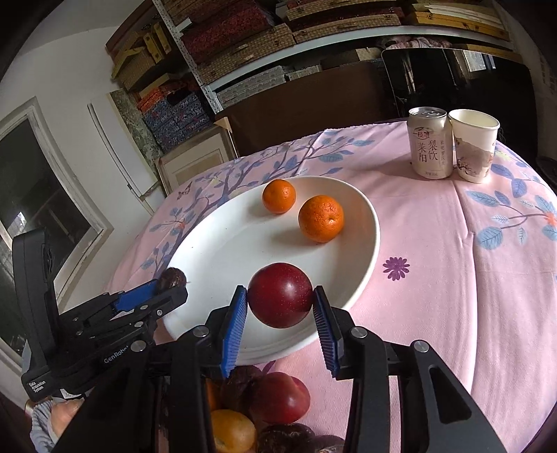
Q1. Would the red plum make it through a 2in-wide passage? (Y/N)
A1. Y

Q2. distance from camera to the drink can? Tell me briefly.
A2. Looks like 7.7in.

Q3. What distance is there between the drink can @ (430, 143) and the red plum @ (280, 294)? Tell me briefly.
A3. Somewhere around 9.7in.

